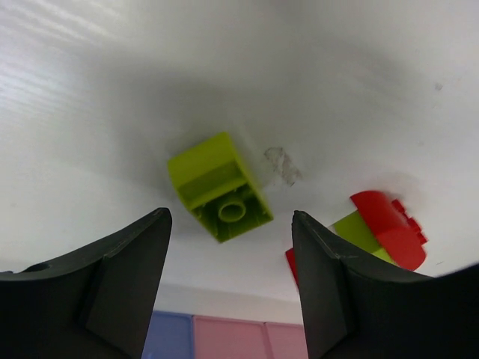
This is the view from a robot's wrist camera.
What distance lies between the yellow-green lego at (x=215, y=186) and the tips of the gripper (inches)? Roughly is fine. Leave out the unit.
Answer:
1
